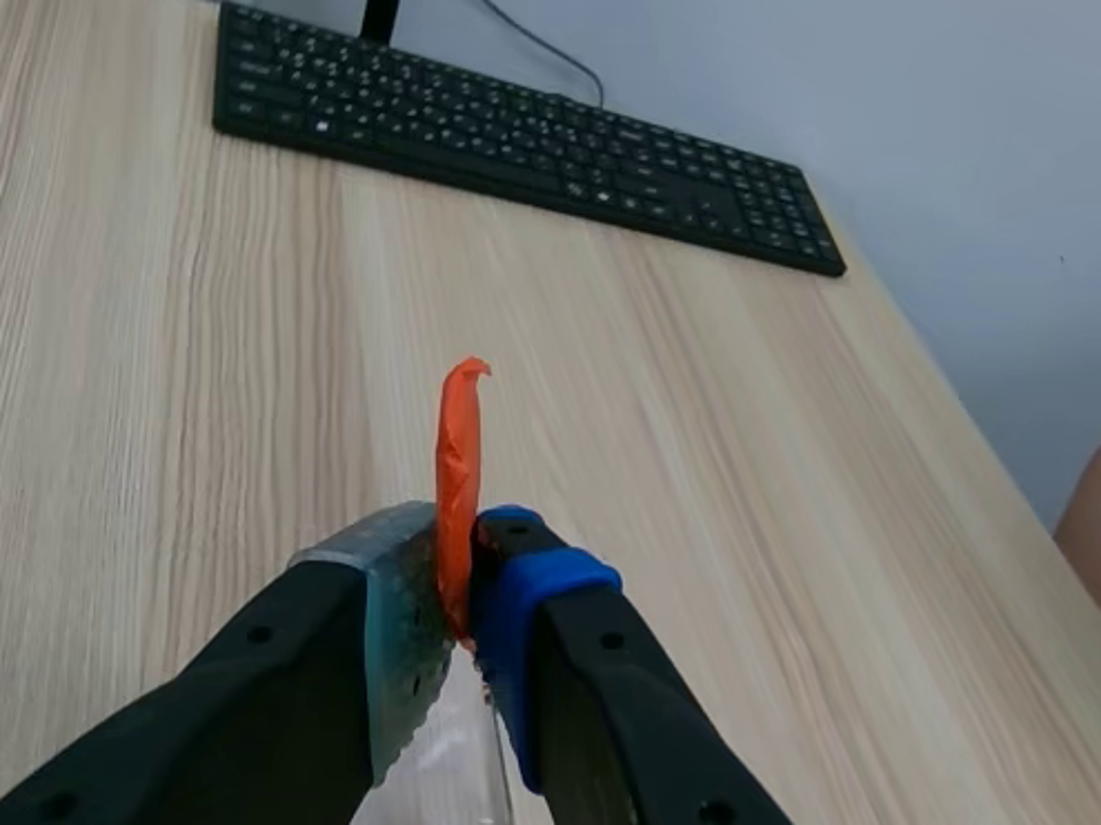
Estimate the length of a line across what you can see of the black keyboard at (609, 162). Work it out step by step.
Real size ~ 40.4 cm
Edges: (218, 65), (822, 216)
Size in pixels = sqrt((822 - 218)**2 + (216 - 65)**2) = 623 px
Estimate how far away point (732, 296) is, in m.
0.53
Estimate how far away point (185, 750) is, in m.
0.07
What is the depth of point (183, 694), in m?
0.08
